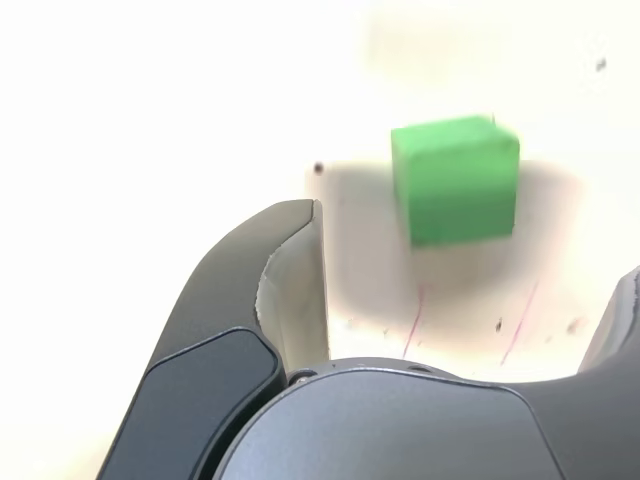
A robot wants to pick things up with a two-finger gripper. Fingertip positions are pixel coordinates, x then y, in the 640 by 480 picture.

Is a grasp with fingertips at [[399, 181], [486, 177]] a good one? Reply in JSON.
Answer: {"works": false, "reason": "too_narrow"}

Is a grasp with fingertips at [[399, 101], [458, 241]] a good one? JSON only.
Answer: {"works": true}

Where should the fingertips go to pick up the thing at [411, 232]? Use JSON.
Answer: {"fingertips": [[351, 187], [536, 171]]}

